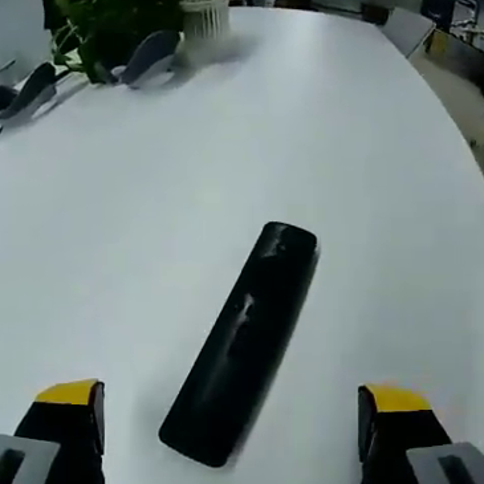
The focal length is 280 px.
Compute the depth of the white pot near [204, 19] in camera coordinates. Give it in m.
0.34 m
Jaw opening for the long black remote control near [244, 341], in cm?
4 cm
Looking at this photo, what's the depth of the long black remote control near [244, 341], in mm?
140 mm
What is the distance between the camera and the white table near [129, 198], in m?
0.22 m
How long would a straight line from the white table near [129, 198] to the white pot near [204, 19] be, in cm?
36 cm
